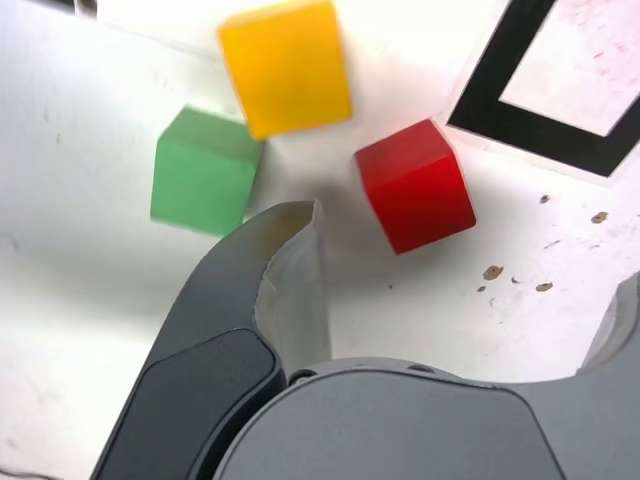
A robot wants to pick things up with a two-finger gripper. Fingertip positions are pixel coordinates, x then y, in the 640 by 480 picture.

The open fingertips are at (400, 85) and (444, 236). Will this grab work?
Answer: Yes

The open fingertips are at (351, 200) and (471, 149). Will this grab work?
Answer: Yes

